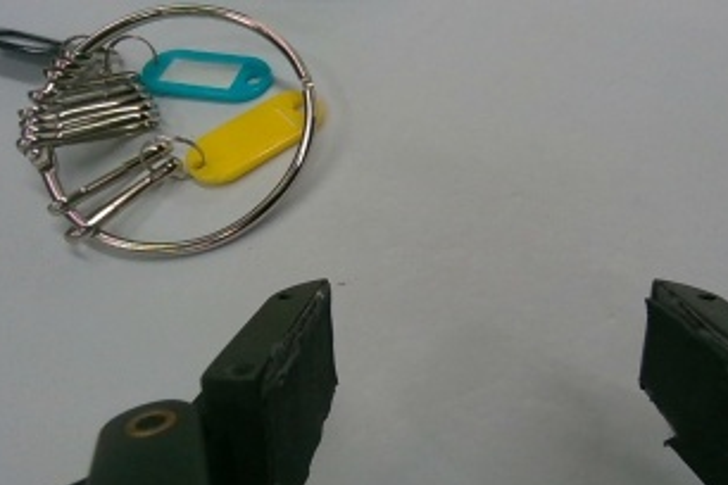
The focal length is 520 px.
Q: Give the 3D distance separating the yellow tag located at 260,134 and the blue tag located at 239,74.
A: The vector from the yellow tag located at 260,134 to the blue tag located at 239,74 has a length of 3.4 cm.
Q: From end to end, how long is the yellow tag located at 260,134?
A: The overall length of the yellow tag located at 260,134 works out to 4.2 cm.
